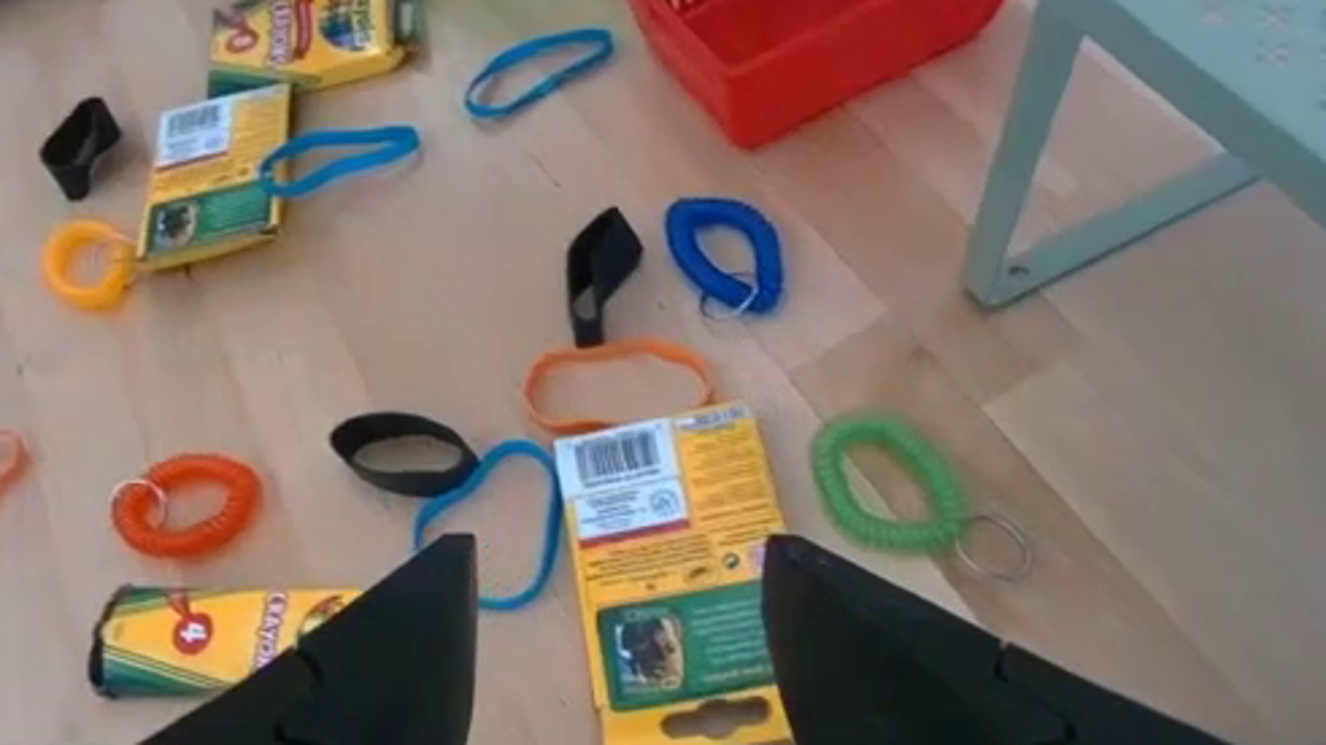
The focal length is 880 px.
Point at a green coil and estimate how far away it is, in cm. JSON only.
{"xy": [927, 535], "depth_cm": 28.3}
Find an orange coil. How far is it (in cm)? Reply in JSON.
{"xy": [141, 495], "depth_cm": 34.7}
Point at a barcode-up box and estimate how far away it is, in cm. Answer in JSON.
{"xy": [665, 479], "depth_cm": 30.1}
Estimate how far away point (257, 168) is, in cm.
40.6
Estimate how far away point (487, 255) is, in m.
0.375
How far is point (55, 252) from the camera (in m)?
0.417
